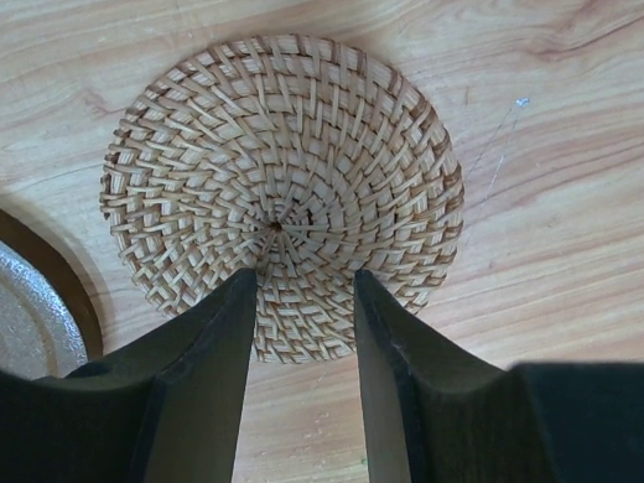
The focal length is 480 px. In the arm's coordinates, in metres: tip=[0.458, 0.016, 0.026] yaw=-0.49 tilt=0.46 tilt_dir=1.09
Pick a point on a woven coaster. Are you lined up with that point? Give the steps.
Woven coaster: at (285, 156)
Spot straight below the gripper: (304, 276)
Gap right in the picture ≈ -0.004 m
Gap up in the picture ≈ 0.039 m
Picture right, in the arm's axes = (cos(yaw), sin(yaw)) = (cos(-0.49), sin(-0.49)) = (0.882, -0.471)
Picture up, in the arm's axes = (-sin(yaw), cos(yaw)) = (0.471, 0.882)
Move = gap right × picture right + gap up × picture up = -0.004 × (0.882, -0.471) + 0.039 × (0.471, 0.882) = (0.015, 0.036) m
Goal = tip + move = (0.458, 0.016) + (0.015, 0.036) = (0.473, 0.052) m
Distance to move = √(0.015² + 0.036²) = 0.039 m
Lined up (within 0.02 m)? 0.039 ≥ 0.02, so no
